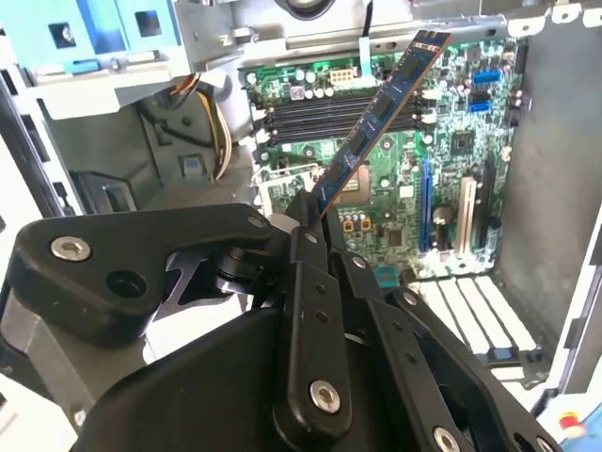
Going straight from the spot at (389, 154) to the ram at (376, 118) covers 22.8 cm.
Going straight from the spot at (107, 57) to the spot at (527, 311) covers 40.1 cm.
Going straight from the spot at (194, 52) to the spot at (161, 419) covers 19.6 cm.
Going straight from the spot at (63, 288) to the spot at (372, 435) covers 6.0 cm.
